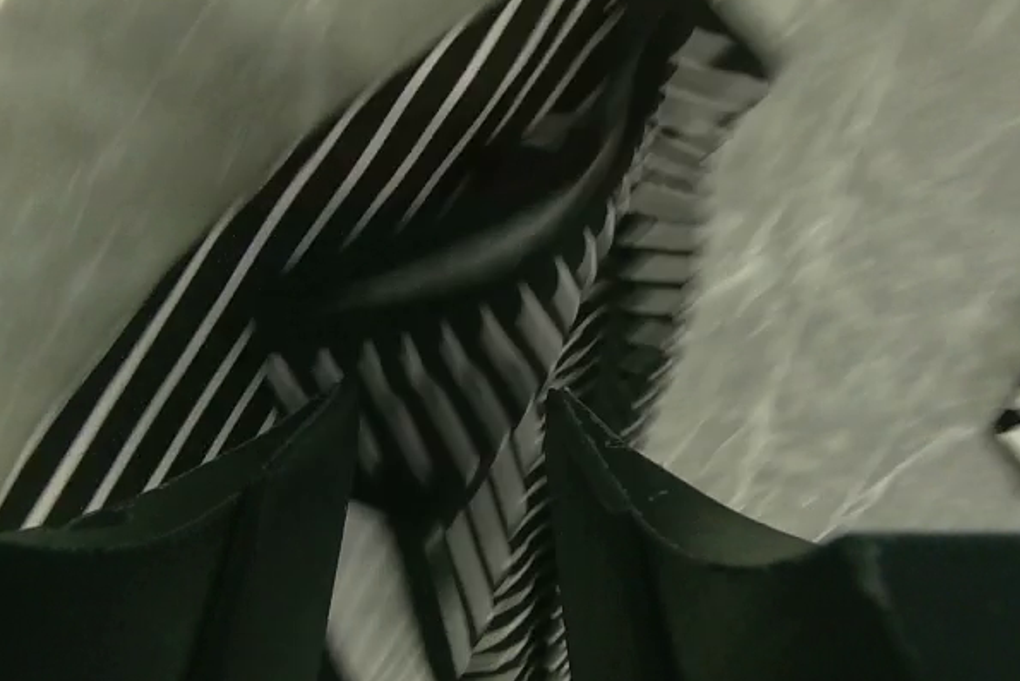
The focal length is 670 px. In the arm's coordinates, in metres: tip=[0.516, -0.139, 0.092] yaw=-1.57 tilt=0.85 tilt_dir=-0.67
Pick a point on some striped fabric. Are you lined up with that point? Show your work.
Striped fabric: pixel (477, 239)
Spot straight below the gripper: (369, 356)
Error right in the picture ≈ 0.032 m
Error up in the picture ≈ 0.030 m
Picture right, in the arm's axes = (cos(yaw), sin(yaw)) = (cos(-1.57), sin(-1.57)) = (0.001, -1.000)
Picture up, in the arm's axes = (-sin(yaw), cos(yaw)) = (1.000, 0.001)
Move = error right × picture right + error up × picture up = 0.032 × (0.001, -1.000) + 0.030 × (1.000, 0.001) = (0.030, -0.032) m
Goal = tip + move = (0.516, -0.139) + (0.030, -0.032) = (0.546, -0.171) m
Distance to move = √(0.030² + (-0.032)²) = 0.044 m
Lined up (within 0.02 m)? 0.044 ≥ 0.02, so no
